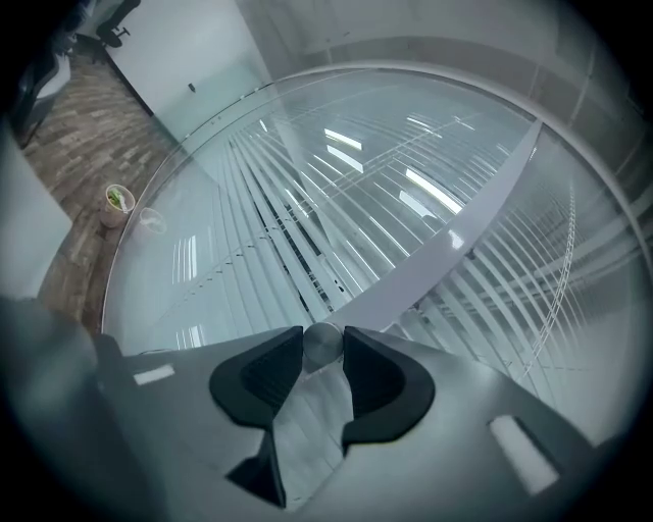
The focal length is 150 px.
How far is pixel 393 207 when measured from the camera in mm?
179

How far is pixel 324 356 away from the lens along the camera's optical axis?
0.102m

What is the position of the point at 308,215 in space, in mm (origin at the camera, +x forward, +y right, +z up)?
(207, -25, 58)

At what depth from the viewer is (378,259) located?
0.158 metres

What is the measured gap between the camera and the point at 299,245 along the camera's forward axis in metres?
0.192

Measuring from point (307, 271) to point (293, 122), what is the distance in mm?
482

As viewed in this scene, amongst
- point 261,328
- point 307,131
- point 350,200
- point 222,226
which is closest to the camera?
point 261,328

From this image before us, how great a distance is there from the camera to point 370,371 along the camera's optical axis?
0.230 feet

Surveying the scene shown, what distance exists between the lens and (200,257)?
0.237 meters

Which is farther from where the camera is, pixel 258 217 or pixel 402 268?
pixel 258 217

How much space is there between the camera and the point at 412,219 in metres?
0.165

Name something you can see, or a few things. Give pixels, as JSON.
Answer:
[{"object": "flat pale mullion", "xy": [479, 219]}]

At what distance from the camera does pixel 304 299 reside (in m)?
0.161

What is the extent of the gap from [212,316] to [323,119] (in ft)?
1.670

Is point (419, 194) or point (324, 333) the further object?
point (419, 194)

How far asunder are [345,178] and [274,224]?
12.7 centimetres

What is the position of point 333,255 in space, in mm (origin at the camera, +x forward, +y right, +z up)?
(174, 7, 2)

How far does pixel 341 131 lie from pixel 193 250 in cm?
40.5
